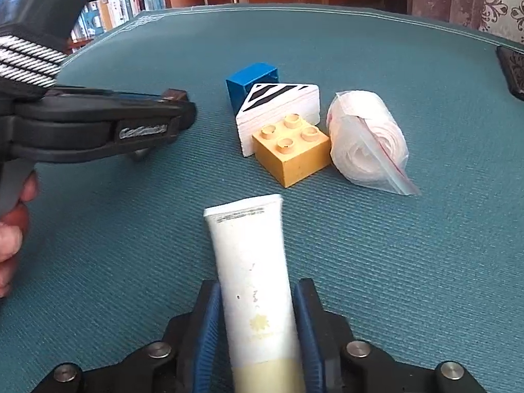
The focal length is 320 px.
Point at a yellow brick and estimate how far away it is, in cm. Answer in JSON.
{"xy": [293, 148], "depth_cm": 15.6}
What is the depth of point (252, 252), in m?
0.116
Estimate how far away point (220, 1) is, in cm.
111.0
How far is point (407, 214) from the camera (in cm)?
14.5
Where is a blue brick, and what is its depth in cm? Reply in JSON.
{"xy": [252, 81], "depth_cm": 19.2}
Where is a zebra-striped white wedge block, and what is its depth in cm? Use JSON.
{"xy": [275, 104], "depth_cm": 17.5}
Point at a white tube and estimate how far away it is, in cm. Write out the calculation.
Pixel: (252, 272)
Opposite edges: (223, 312), (291, 300)
Apparent size = √((291 - 223)² + (312 - 300)²) = 69 px
Real size ≈ 2.4 cm
Distance = focal length × real size / apparent size = 320 × 2.4 / 69 = 11.1 cm
